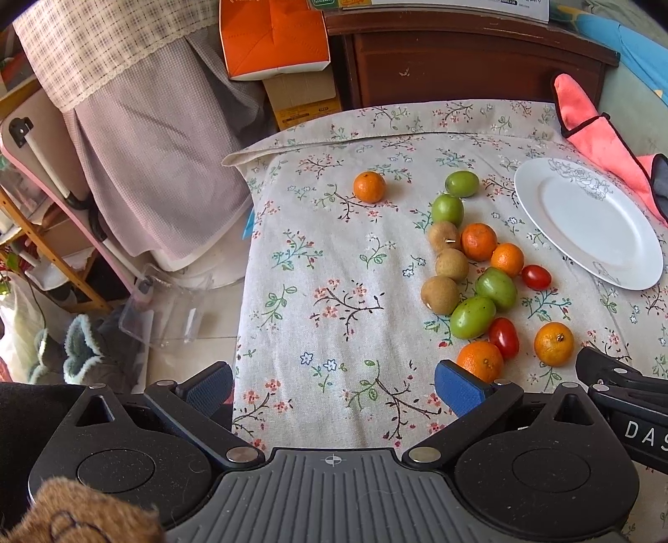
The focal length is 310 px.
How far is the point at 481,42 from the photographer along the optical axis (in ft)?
0.989

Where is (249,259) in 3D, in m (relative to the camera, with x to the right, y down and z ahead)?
(-0.085, -0.029, 0.305)

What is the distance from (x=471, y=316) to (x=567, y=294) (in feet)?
0.355

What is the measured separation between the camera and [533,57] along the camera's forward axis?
0.303 m

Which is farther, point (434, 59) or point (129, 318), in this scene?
point (129, 318)

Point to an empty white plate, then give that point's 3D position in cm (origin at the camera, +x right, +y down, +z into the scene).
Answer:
(584,222), at (27.3, -7.3, 25.5)

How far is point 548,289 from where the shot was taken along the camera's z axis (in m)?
0.222

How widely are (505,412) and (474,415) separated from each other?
0.035 feet

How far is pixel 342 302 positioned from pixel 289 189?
0.556 feet

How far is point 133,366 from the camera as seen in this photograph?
0.604 m

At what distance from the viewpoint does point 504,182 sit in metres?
0.305

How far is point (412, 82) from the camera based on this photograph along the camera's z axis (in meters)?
0.371

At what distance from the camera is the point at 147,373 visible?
61.0cm

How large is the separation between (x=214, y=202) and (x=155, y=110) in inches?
8.69

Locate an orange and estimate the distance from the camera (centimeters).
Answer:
(480, 361), 17.9 centimeters

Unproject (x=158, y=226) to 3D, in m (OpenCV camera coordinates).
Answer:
(-0.332, -0.117, 0.513)

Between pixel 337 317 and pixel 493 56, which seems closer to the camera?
pixel 337 317

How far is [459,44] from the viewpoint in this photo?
31.1cm

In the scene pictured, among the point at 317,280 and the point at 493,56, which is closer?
the point at 317,280
